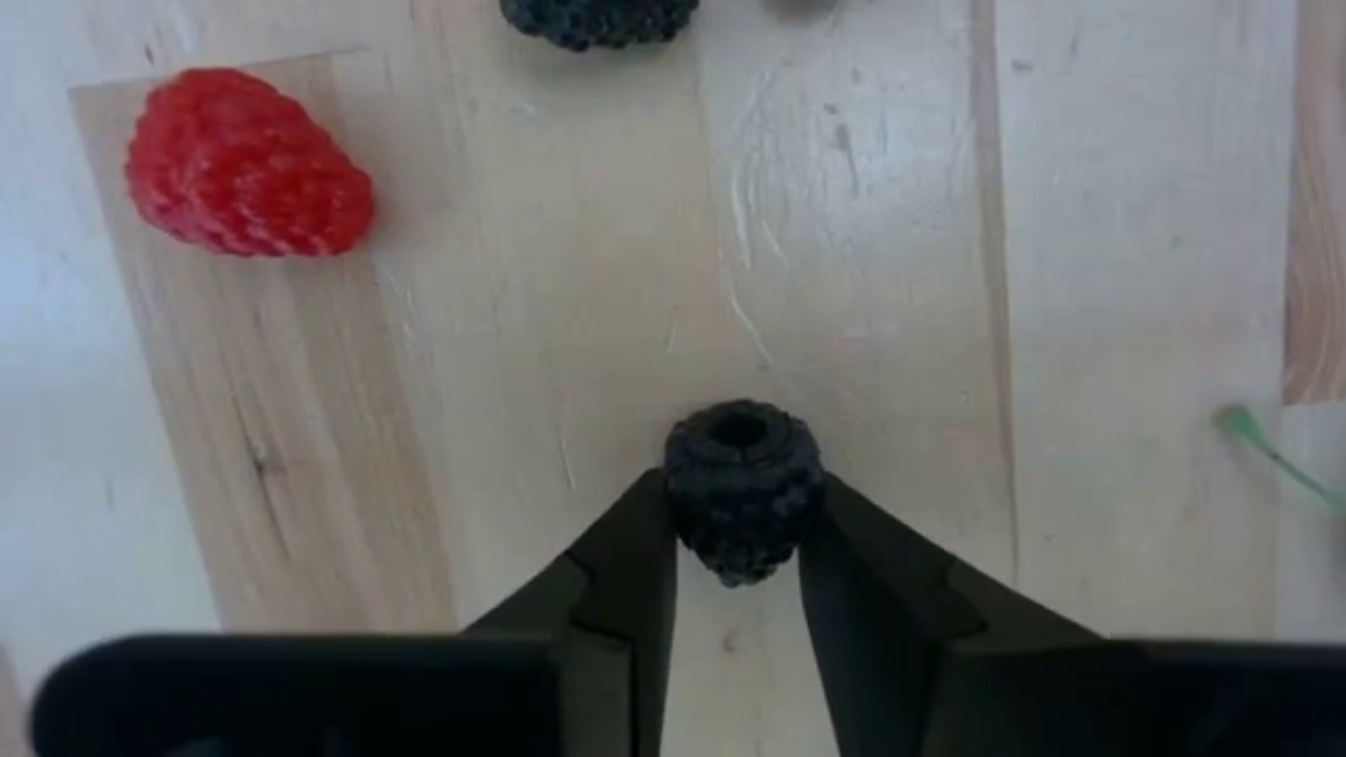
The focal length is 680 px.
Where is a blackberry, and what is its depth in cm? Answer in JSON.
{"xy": [741, 488], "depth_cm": 8.5}
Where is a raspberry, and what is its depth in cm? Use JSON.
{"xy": [249, 162], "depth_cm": 8.0}
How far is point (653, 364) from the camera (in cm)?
10.0
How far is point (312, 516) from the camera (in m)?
0.104
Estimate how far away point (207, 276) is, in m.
0.096
